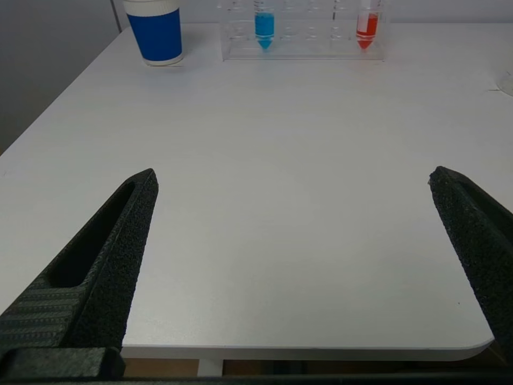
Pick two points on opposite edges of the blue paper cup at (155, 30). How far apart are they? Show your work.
Actual size ≈ 6.6 cm
Edges: (133, 32), (181, 29)
Size in the image = sqrt((181 - 133)^2 + (32 - 29)^2) = 48 px
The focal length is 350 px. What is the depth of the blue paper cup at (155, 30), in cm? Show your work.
Depth = focal length * actual size / size in the image = 350 * 6.6 / 48 = 48.1 cm
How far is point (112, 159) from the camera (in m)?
0.347
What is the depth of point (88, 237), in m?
0.087
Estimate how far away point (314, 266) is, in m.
0.251
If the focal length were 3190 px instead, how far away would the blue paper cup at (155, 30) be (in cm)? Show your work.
Depth = focal length * actual size / size in the image = 3190 * 6.6 / 48 = 438.6 cm
